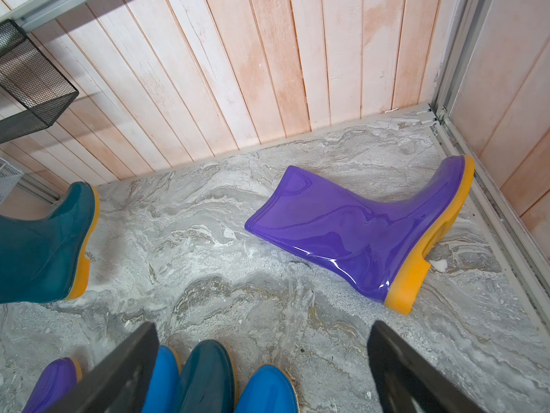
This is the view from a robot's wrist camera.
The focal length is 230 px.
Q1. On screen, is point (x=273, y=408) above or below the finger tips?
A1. below

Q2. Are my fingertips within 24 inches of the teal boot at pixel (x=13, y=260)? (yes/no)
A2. yes

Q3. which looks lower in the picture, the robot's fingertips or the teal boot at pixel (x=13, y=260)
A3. the robot's fingertips

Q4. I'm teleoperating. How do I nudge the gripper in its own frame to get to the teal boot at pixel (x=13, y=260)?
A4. left: 13.9 inches, down: 4.8 inches and forward: 7.5 inches

